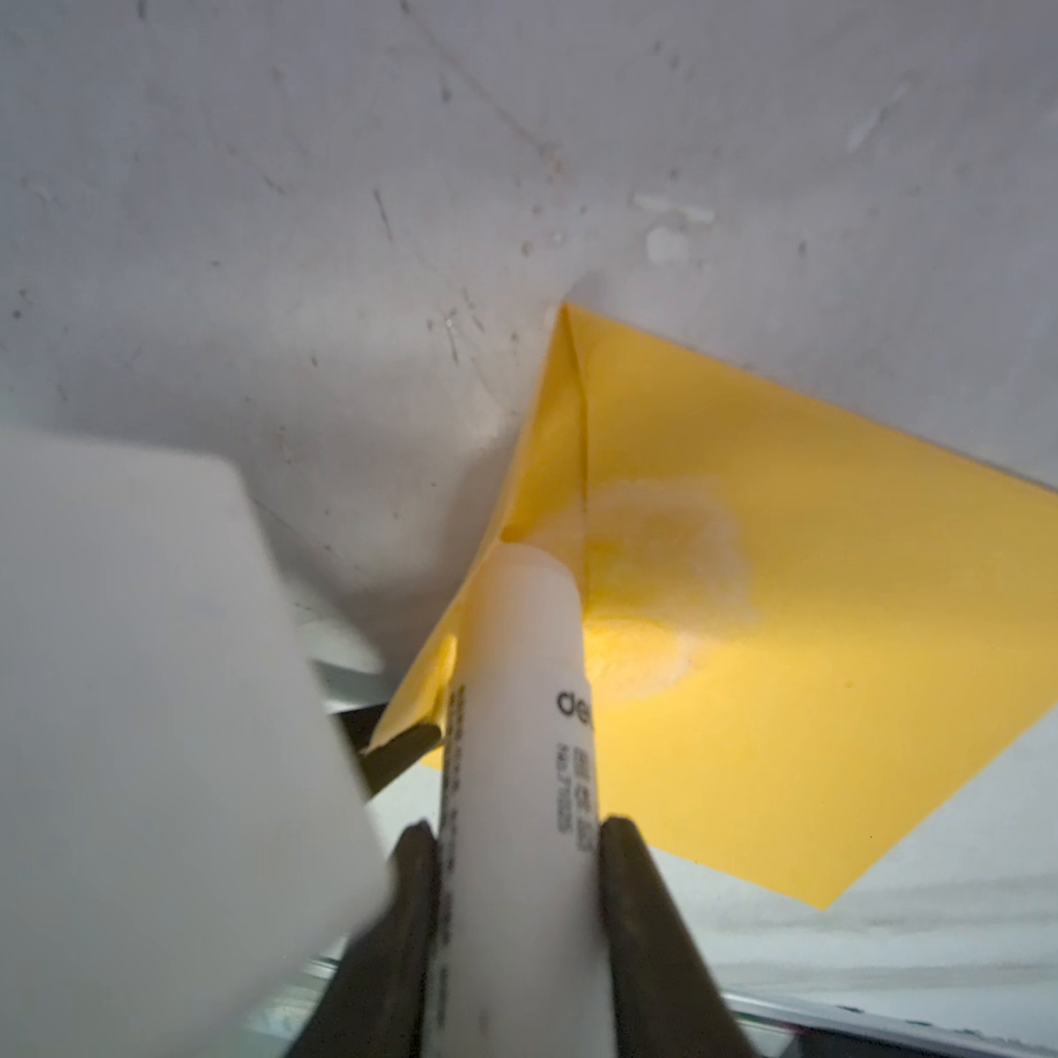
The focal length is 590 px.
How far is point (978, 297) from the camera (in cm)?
8.1
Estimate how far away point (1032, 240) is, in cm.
7.7
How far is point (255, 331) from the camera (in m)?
0.101
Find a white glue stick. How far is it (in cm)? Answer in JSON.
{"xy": [519, 967], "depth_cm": 7.0}
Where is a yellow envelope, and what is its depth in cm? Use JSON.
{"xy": [854, 600], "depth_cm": 10.9}
